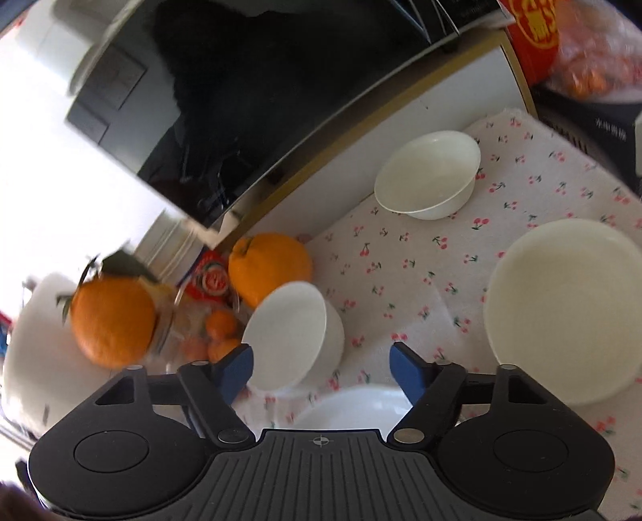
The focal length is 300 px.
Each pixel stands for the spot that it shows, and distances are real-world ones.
Between the point at column 423, row 326 and the point at column 411, row 271, the distance is 59 mm.
The camera is separated from the point at column 371, row 453 by 52 mm.
The distance from the camera to the point at column 312, row 317 is 286 mm.
In camera coordinates, the point at column 423, row 326 has a depth of 233 mm.
The point at column 267, row 262 and the point at column 472, row 471 differ in depth, and the closer of them is the point at column 472, row 471.
The vector from the point at column 403, row 35 to the point at column 371, row 453 has a length of 332 mm.
Taking depth into account, the point at column 312, row 317 and the point at column 267, row 262 are 76 mm apart.
